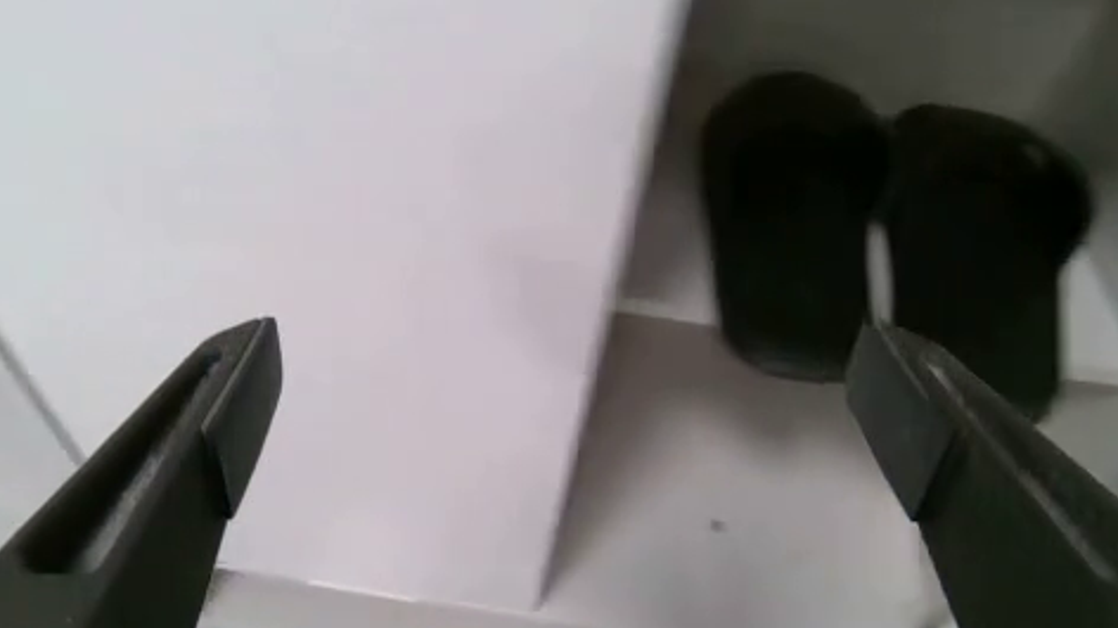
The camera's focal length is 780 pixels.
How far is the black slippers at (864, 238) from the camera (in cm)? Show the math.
Real span ~ 13.5 cm
Edges: (707, 207), (1056, 277)
Apparent span = sqrt((1056 - 707)**2 + (277 - 207)**2) = 356 px
Depth = focal length * real span / apparent span = 780 * 13.5 / 356 = 29.6 cm
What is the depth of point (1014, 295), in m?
0.291
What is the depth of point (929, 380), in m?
0.108
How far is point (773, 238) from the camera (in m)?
0.312
